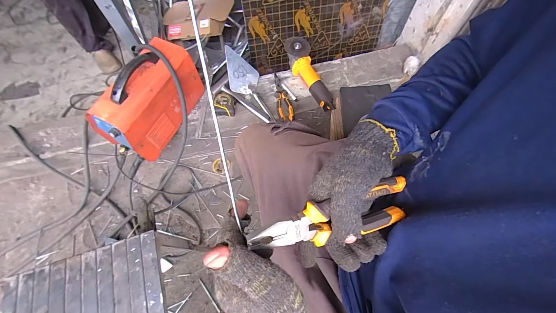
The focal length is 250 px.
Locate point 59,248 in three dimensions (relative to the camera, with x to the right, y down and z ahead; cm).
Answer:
(-70.9, 29.9, 81.1)

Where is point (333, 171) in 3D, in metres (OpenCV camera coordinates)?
(0.061, 0.017, 0.276)

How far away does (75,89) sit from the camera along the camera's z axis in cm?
140.0

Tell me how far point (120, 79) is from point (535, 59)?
2.560 ft

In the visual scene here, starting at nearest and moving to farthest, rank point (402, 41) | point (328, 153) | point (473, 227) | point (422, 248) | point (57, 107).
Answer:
point (473, 227), point (422, 248), point (328, 153), point (402, 41), point (57, 107)

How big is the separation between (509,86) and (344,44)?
93.1 cm

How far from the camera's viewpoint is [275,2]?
2.816 feet

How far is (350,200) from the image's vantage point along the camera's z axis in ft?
0.830

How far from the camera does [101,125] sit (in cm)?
71.0

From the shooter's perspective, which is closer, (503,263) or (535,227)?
(535,227)

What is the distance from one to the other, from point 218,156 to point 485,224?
0.853 m

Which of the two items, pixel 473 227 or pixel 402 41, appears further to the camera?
pixel 402 41

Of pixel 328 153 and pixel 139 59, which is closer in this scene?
pixel 328 153

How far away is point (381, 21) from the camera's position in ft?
3.284

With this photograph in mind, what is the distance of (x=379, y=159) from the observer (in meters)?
0.267

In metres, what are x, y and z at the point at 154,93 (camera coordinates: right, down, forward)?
(-0.344, -0.175, 0.699)

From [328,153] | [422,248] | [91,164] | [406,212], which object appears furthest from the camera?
[91,164]

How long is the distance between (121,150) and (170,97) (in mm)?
245

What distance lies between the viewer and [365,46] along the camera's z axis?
1080mm

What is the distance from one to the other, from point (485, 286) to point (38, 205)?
1200 mm

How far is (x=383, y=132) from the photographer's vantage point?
290mm

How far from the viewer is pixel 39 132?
87.1cm

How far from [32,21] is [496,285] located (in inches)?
96.93
